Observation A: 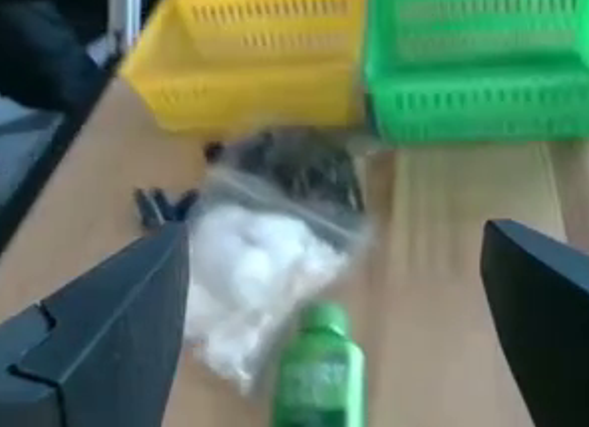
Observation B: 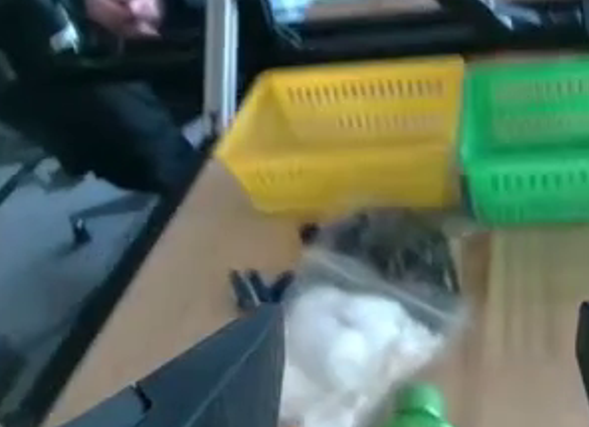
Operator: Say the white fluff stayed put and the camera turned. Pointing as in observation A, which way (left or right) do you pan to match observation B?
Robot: left
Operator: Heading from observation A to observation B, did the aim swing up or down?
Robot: up
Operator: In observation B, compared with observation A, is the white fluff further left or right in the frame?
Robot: right
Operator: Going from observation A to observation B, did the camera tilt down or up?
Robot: up
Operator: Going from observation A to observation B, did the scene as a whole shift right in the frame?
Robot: yes
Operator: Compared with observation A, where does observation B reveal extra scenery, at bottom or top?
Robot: top
